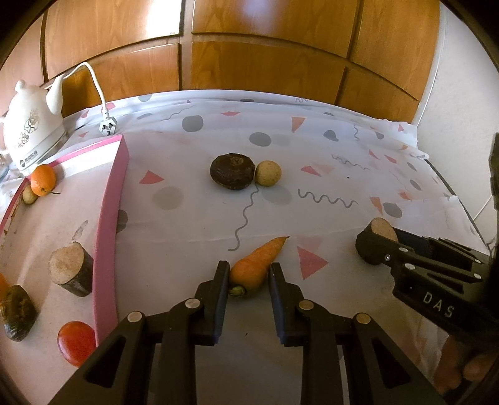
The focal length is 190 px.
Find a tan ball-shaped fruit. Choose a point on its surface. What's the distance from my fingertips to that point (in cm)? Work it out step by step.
Where the fingertips would meet: pixel (246, 267), depth ~ 13.1 cm
Tan ball-shaped fruit: pixel (268, 173), depth ~ 17.8 cm
Forward = object depth - fingertip depth = 17.8 - 13.1 = 4.7 cm
Right of the fingertips ~ 2.1 cm
Down from the fingertips ~ -7.7 cm
Total distance = sqrt(forward**2 + right**2 + down**2) = sqrt(4.7**2 + 2.1**2 + (-7.7)**2) = 9.3 cm
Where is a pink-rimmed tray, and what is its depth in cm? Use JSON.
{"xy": [109, 218], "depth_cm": 11.3}
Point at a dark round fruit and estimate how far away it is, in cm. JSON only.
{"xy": [232, 171], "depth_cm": 16.6}
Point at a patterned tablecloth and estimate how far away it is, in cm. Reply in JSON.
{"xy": [312, 174], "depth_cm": 21.4}
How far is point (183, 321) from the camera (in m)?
0.06
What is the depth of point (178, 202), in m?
0.16
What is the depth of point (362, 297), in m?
0.12
